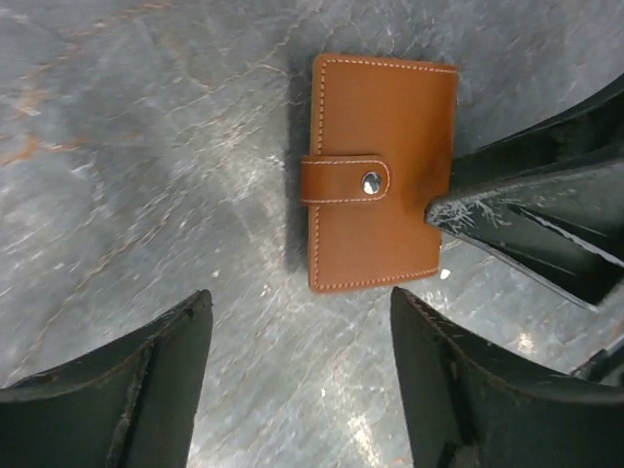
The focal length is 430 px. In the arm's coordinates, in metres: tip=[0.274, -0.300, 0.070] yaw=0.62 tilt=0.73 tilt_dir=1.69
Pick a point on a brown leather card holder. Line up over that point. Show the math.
Brown leather card holder: at (378, 164)
Going straight down, the gripper lands at: (251, 262)
Gap right in the picture ≈ 0.052 m
Gap up in the picture ≈ 0.045 m
Picture right, in the arm's axes = (cos(yaw), sin(yaw)) = (cos(0.62), sin(0.62)) = (0.814, 0.581)
Picture up, in the arm's axes = (-sin(yaw), cos(yaw)) = (-0.581, 0.814)
Move = gap right × picture right + gap up × picture up = 0.052 × (0.814, 0.581) + 0.045 × (-0.581, 0.814) = (0.016, 0.067) m
New position = tip + move = (0.274, -0.300) + (0.016, 0.067) = (0.290, -0.233) m
Distance to move = √(0.016² + 0.067²) = 0.069 m
Already lined up (within 0.02 m)? 0.069 ≥ 0.02, so no
